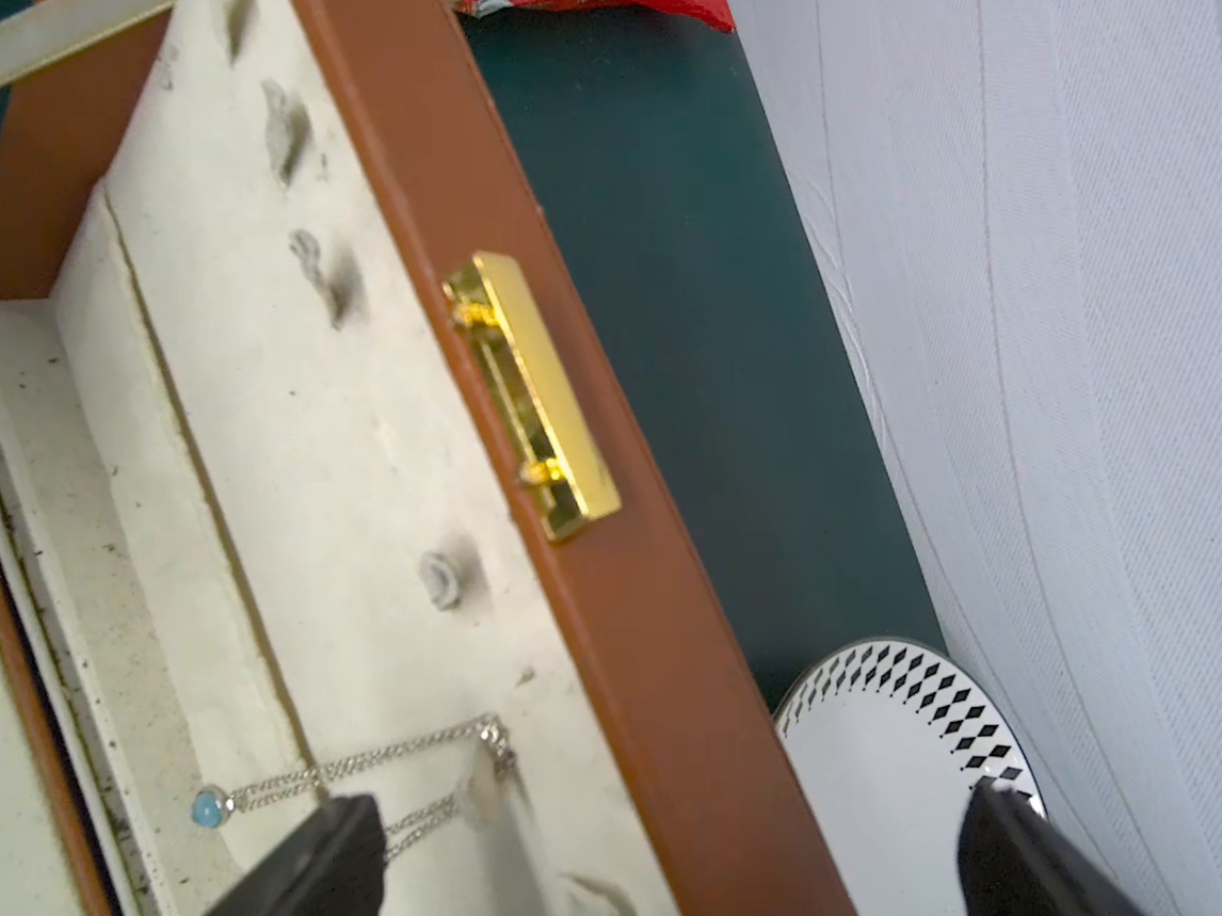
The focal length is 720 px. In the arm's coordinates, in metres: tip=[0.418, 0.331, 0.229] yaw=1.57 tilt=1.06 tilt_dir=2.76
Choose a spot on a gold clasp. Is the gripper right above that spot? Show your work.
Gold clasp: at (563, 468)
Where the gripper would land: (667, 840)
Error right in the picture ≈ -0.026 m
Error up in the picture ≈ 0.038 m
Picture right, in the arm's axes = (cos(yaw), sin(yaw)) = (cos(1.57), sin(1.57)) = (0.001, 1.000)
Picture up, in the arm's axes = (-sin(yaw), cos(yaw)) = (-1.000, 0.001)
Move = error right × picture right + error up × picture up = -0.026 × (0.001, 1.000) + 0.038 × (-1.000, 0.001) = (-0.038, -0.026) m
Goal = tip + move = (0.418, 0.331) + (-0.038, -0.026) = (0.380, 0.305) m
Length of the move = √((-0.038)² + (-0.026)²) = 0.046 m
Lined up (within 0.02 m)? 0.046 ≥ 0.02, so no
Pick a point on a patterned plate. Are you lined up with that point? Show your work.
Patterned plate: at (897, 735)
Where the gripper would land: (667, 840)
Error right in the picture ≈ 0.282 m
Error up in the picture ≈ 0.046 m
Picture right, in the arm's axes = (cos(yaw), sin(yaw)) = (cos(1.57), sin(1.57)) = (0.001, 1.000)
Picture up, in the arm's axes = (-sin(yaw), cos(yaw)) = (-1.000, 0.001)
Move = error right × picture right + error up × picture up = 0.282 × (0.001, 1.000) + 0.046 × (-1.000, 0.001) = (-0.046, 0.282) m
Goal = tip + move = (0.418, 0.331) + (-0.046, 0.282) = (0.372, 0.613) m
Length of the move = √((-0.046)² + 0.282²) = 0.286 m
Lined up (within 0.02 m)? 0.286 ≥ 0.02, so no
